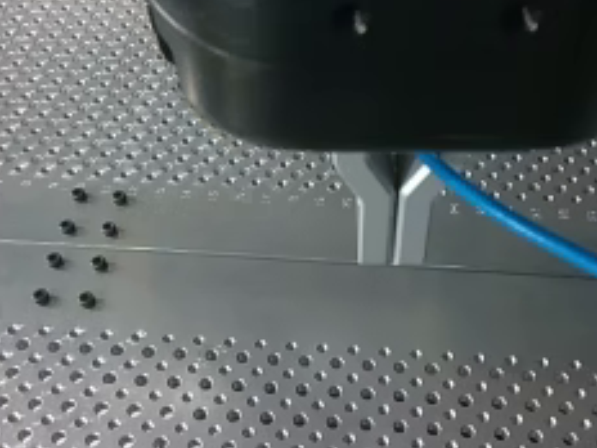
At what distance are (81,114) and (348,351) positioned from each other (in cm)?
30.4

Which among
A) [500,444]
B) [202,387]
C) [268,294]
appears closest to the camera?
[500,444]

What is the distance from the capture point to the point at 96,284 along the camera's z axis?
1.754 ft

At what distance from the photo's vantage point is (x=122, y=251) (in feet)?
1.811

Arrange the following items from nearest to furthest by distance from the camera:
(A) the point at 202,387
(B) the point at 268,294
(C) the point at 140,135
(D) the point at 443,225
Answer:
(A) the point at 202,387 < (B) the point at 268,294 < (D) the point at 443,225 < (C) the point at 140,135

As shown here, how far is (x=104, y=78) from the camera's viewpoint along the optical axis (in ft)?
2.194

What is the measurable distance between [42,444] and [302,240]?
0.211 m

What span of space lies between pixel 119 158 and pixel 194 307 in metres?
0.154

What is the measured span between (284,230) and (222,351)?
0.105m

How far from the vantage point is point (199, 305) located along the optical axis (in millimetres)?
522

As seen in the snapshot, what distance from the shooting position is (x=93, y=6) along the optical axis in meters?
0.733

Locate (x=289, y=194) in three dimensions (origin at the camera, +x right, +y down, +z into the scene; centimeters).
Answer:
(-0.7, -2.2, 58.3)

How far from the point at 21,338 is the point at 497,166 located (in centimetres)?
36.1

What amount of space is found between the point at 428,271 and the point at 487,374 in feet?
0.277

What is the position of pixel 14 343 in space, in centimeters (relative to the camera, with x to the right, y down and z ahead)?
(-18.0, 7.6, 50.7)

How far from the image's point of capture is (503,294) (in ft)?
1.716

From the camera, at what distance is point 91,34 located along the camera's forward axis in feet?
2.318

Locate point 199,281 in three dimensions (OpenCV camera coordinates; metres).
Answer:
(-0.067, 0.039, 0.534)

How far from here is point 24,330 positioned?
0.513 meters

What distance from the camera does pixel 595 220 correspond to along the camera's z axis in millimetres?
561

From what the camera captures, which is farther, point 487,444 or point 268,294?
point 268,294

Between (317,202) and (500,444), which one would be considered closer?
(500,444)

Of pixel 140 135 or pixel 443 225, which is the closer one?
pixel 443 225
